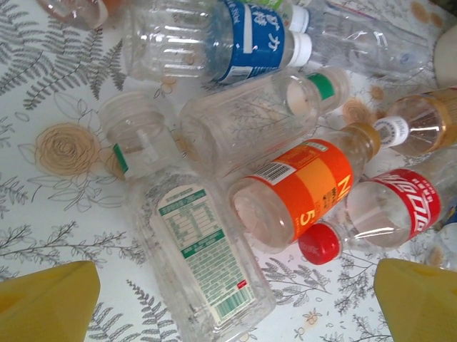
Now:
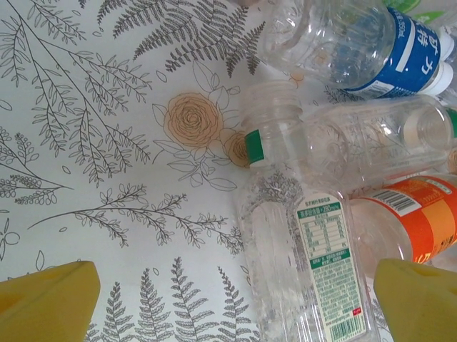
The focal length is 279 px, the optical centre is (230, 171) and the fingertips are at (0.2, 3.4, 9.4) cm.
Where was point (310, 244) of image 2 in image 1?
[179, 236]
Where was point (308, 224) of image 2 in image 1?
[172, 218]
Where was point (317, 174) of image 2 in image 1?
[179, 169]
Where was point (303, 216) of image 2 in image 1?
[166, 212]
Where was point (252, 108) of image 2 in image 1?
[110, 124]
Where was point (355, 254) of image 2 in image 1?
[230, 232]
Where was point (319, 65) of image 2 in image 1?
[172, 67]
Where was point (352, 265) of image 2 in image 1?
[228, 243]
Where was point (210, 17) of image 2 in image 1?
[62, 47]
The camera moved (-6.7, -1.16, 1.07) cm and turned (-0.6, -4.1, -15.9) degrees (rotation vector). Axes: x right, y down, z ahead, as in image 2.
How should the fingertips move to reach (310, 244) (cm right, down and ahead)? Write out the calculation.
Match in image 1: (179, 236)
Lens distortion: small
Corrected for the turn = (179, 236) rotated by (0.6, 4.1, 15.9) degrees = (184, 219)
Parallax in x = 184 − 310 = -126 px
Pixels from centre = 184 − 230 = -46 px
Depth = (focal length × move right − pixels from centre × move ahead) / parallax = (279 × (-6.7) − (-46) × 1.07) / (-126) = (-1869.3 − (-49.22)) / (-126) = -1820.08 / (-126) = 14.4 cm
Right of the camera = (x − centre x) × depth / focal length = (310 − 230) × 14.4 / 279 = 4.1 cm
Down from the camera = (y − centre y) × depth / focal length = (244 − 171) × 14.4 / 279 = 3.8 cm
Offset = (right, down, depth) − fingertips = (4.1, 3.8, 14.4) − (0.2, 3.4, 9.4) = (3.9, 0.4, 5.0) cm
Between the fingers? no
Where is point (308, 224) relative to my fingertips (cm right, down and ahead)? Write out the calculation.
Match in image 1: (172, 218)
Lens distortion: small
Corrected for the turn = (172, 218) rotated by (0.6, 4.1, 15.9) degrees = (182, 200)
Parallax in x = 182 − 308 = -126 px
Pixels from centre = 182 − 230 = -48 px
Depth = (focal length × move right − pixels from centre × move ahead) / parallax = (279 × (-6.7) − (-48) × 1.07) / (-126) = (-1869.3 − (-51.36)) / (-126) = -1817.94 / (-126) = 14.4 cm
Right of the camera = (x − centre x) × depth / focal length = (308 − 230) × 14.4 / 279 = 4.0 cm
Down from the camera = (y − centre y) × depth / focal length = (224 − 171) × 14.4 / 279 = 2.7 cm
Offset = (right, down, depth) − fingertips = (4.0, 2.7, 14.4) − (0.2, 3.4, 9.4) = (3.8, -0.7, 5.0) cm
Between the fingers? no
